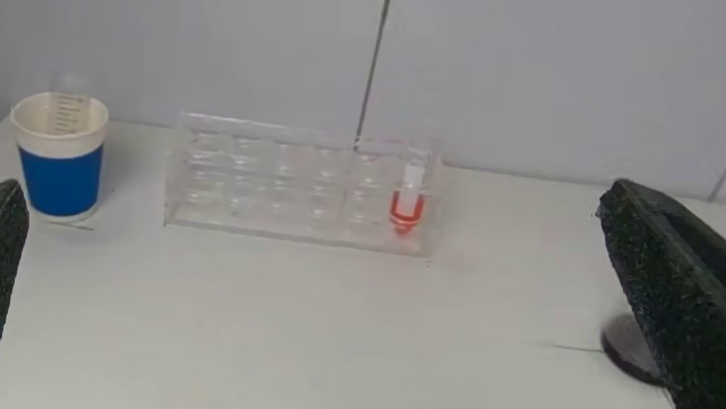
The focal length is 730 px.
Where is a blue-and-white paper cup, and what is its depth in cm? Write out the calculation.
Position in the image: (62, 156)
Edge pixels: (19, 152), (101, 162)
Size in the image = √((101 - 19)² + (162 - 152)²) = 83 px
Physical size ≈ 6.6 cm
Distance = focal length · physical size / size in the image = 730 · 6.6 / 83 = 58.0 cm
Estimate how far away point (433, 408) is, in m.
0.508
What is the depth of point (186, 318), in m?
0.559
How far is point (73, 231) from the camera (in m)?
0.635
